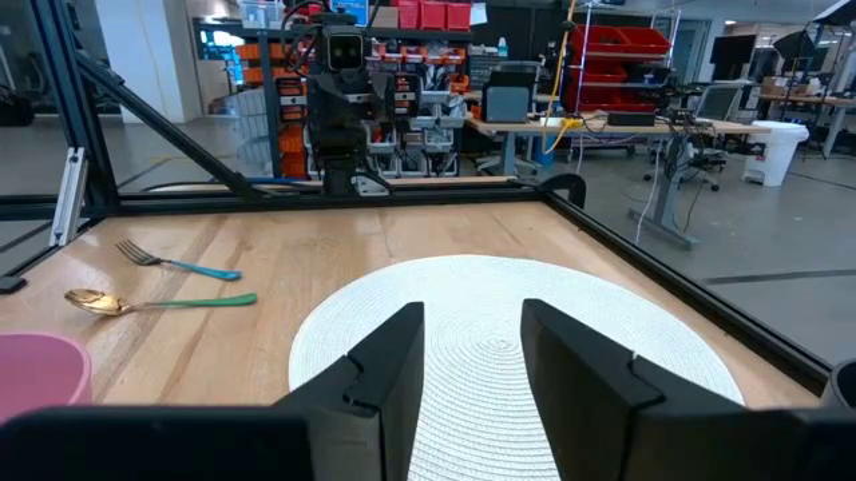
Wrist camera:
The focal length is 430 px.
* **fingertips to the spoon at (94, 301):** 44.7cm
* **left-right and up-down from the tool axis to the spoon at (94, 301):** left: 33.2cm / down: 14.0cm
